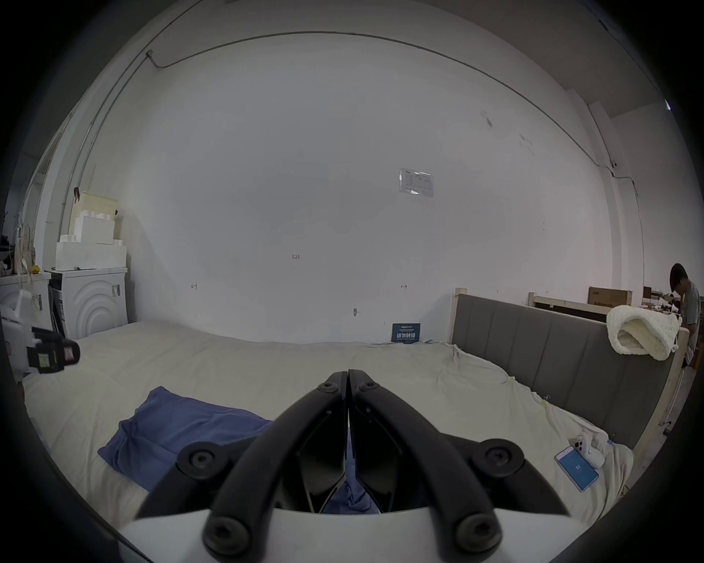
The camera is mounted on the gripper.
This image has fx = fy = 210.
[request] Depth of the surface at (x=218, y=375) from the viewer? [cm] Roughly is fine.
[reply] 60 centimetres from the camera.
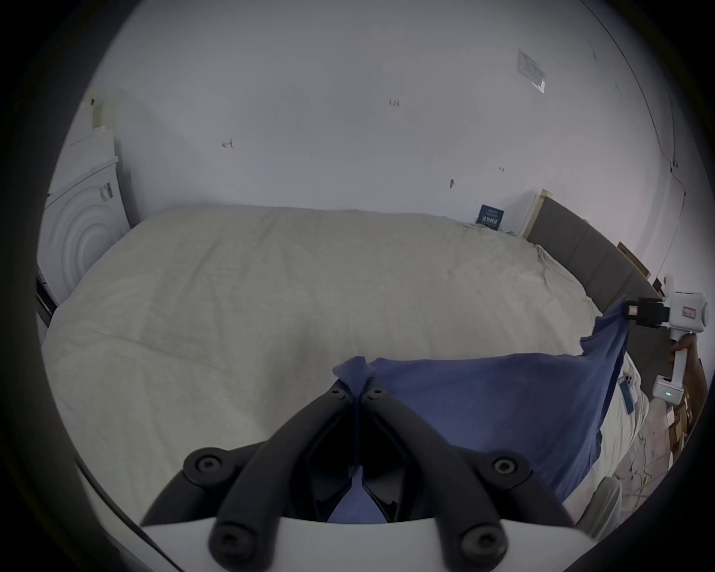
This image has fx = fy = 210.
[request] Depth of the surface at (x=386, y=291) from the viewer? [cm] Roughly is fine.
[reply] 46 centimetres from the camera.
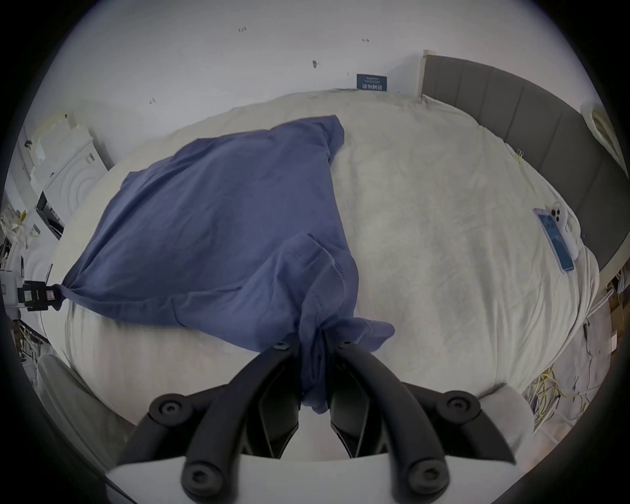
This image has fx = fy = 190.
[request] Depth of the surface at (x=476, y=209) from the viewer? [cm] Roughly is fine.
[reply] 20 centimetres from the camera.
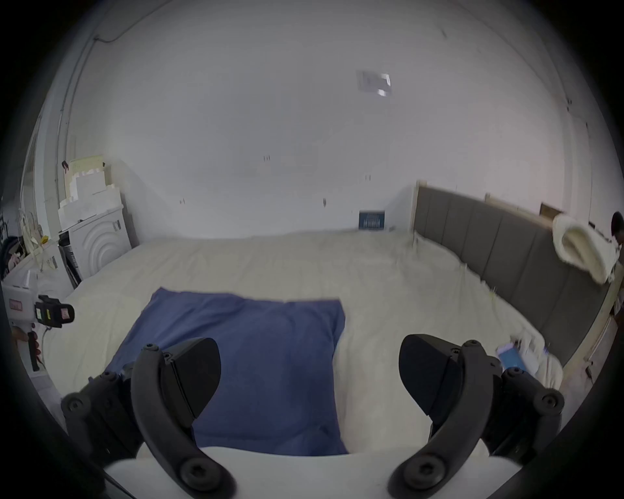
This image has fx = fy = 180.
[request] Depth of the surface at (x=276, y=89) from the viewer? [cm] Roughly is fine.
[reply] 81 centimetres from the camera.
